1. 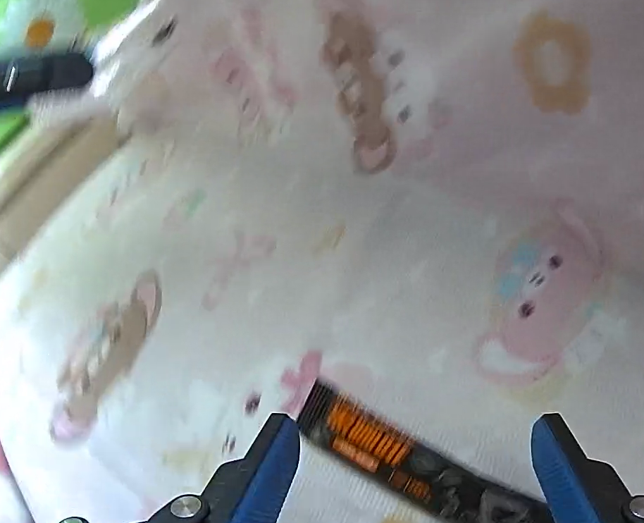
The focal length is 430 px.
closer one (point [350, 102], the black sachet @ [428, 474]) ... black sachet @ [428, 474]
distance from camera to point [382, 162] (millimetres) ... 207
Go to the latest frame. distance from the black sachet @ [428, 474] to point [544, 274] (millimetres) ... 92
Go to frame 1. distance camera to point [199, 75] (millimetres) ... 257
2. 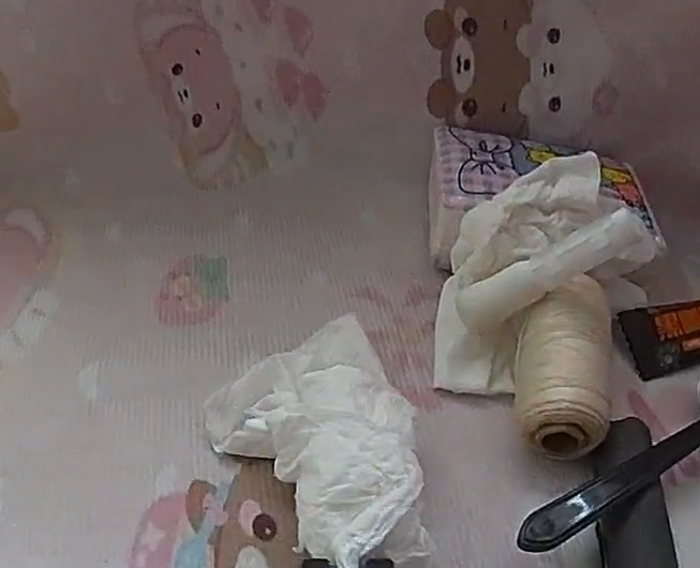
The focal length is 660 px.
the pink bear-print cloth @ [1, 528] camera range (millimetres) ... 126
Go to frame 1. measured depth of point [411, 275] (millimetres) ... 174
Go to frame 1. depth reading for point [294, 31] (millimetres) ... 191
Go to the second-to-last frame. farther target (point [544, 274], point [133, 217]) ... point [133, 217]
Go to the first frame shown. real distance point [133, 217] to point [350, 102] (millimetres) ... 150
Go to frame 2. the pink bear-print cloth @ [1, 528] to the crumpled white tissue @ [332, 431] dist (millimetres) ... 79
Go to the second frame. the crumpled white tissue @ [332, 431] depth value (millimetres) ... 137
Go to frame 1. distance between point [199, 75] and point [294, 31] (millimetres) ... 93
